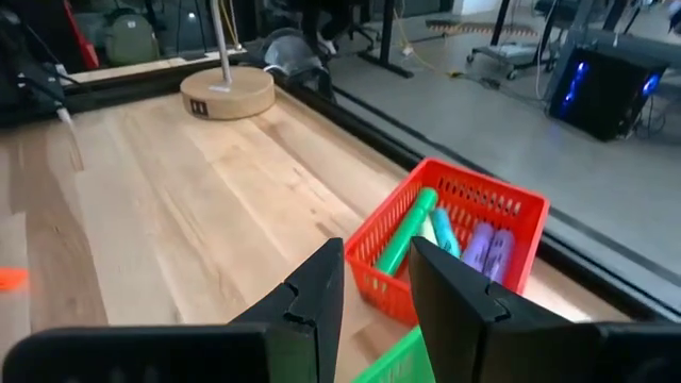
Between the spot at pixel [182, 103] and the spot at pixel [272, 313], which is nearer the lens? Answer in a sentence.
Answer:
From the camera's viewpoint, the closer of the spot at pixel [272, 313] and the spot at pixel [182, 103] is the spot at pixel [272, 313].
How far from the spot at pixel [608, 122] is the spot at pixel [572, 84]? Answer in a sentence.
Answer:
The distance from the spot at pixel [572, 84] to the spot at pixel [608, 122] is 36.0 cm.
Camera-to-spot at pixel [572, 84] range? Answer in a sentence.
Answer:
The distance from the camera to the spot at pixel [572, 84] is 238.2 cm.
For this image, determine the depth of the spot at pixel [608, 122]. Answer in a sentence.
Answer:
The estimated depth of the spot at pixel [608, 122] from the camera is 222.1 cm.
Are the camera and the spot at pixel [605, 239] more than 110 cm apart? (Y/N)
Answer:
Y
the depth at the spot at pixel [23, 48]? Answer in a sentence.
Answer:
The spot at pixel [23, 48] has a depth from the camera of 45.9 cm.
